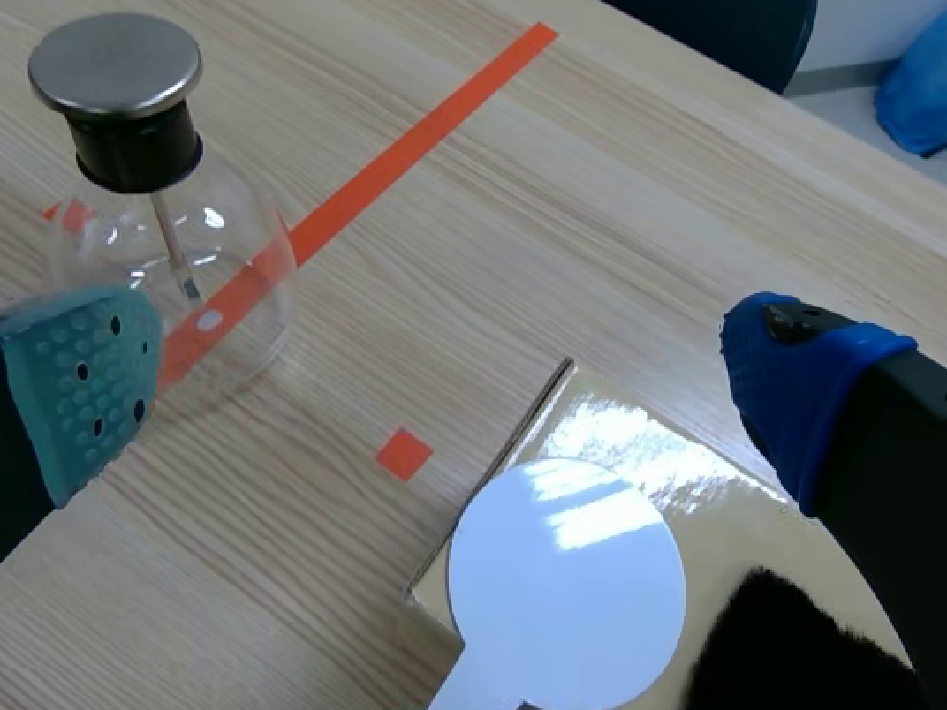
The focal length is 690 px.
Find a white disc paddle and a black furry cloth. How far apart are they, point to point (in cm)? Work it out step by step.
White disc paddle: at (566, 583), depth ≈ 19.7 cm
Black furry cloth: at (797, 657), depth ≈ 19.1 cm
Offset across the image ≈ 6.7 cm
Depth offset = 19.7 - 19.1 = 0.6 cm
Straight-line distance = √(offset across the image² + depth offset²) = √(6.7² + 0.6²) = 6.7 cm
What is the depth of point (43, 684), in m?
0.25
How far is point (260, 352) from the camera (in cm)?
31.6
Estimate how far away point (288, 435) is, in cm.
31.4
